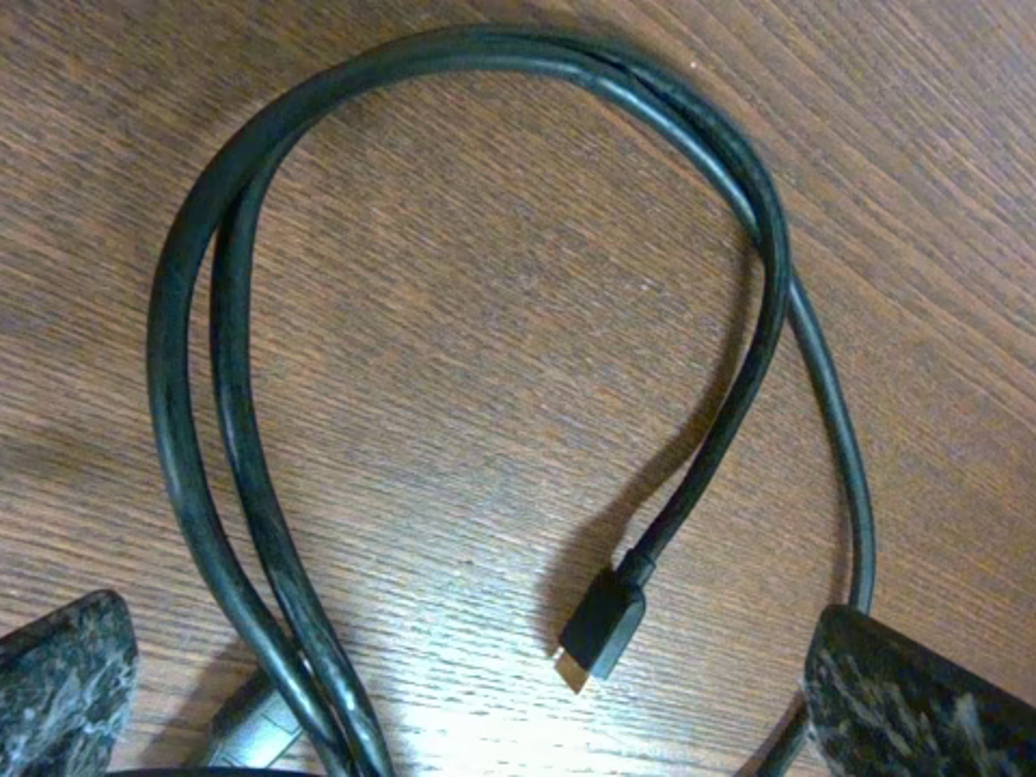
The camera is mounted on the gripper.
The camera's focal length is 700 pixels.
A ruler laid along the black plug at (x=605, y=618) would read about 37mm.
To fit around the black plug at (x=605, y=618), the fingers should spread 14mm.
